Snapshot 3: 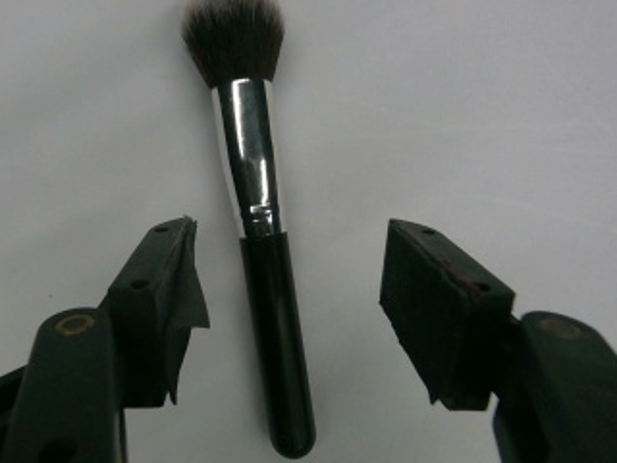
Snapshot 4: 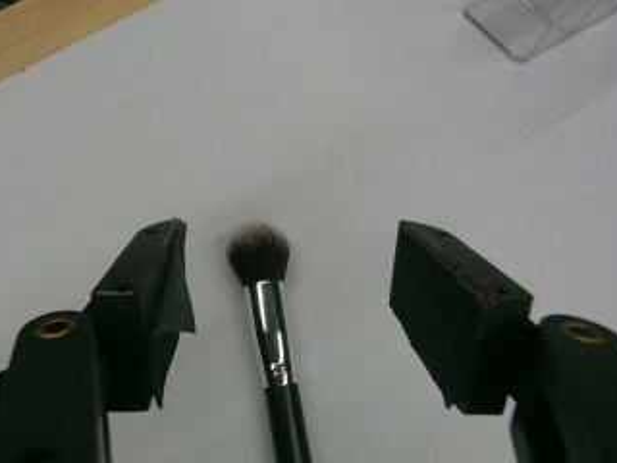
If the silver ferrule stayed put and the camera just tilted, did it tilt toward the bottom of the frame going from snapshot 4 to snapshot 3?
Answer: yes
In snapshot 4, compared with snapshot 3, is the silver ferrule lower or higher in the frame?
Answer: lower
